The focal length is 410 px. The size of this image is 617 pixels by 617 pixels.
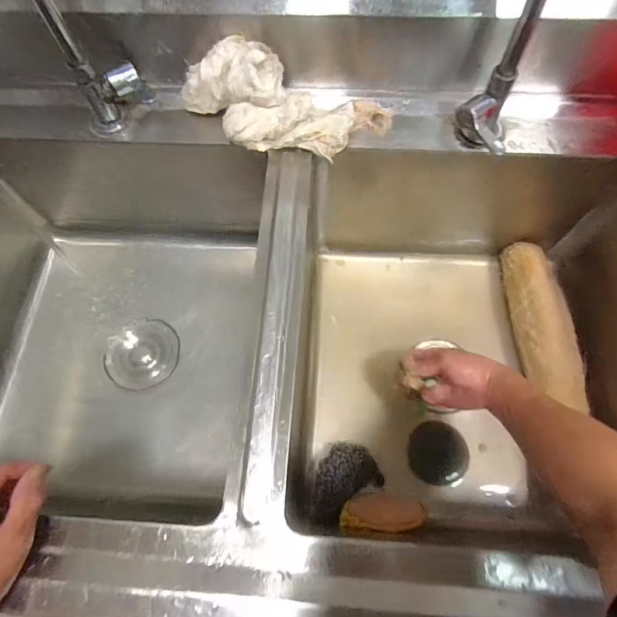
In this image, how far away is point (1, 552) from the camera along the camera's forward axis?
30.0 centimetres

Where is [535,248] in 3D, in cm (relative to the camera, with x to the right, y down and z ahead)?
(33.7, -9.0, 61.6)

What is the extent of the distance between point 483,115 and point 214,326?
17.51 inches

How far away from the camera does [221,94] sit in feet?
1.523

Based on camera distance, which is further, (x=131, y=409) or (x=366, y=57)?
(x=131, y=409)

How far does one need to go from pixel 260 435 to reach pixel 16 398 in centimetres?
41.4

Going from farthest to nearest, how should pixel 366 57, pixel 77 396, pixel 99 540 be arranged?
pixel 77 396
pixel 366 57
pixel 99 540

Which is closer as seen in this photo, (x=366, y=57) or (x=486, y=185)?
(x=366, y=57)

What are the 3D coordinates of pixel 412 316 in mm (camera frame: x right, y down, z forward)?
(162, 12, 645)

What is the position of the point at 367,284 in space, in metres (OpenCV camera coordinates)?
(0.095, -0.039, 0.665)

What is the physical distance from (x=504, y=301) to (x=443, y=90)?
0.328m

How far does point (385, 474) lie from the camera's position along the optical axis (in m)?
0.560

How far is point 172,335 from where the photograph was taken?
2.016ft

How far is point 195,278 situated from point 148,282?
0.069m

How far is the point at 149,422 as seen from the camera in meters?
0.587

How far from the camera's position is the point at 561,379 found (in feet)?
1.760

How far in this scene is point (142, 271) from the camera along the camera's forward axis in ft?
2.035

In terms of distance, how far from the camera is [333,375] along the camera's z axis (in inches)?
23.92

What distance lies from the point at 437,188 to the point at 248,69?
0.341m

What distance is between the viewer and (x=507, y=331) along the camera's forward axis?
639 mm

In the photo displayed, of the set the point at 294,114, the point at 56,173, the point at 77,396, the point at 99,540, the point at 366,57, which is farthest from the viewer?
the point at 56,173

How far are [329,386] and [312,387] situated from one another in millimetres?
25

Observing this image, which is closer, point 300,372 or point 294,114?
point 294,114
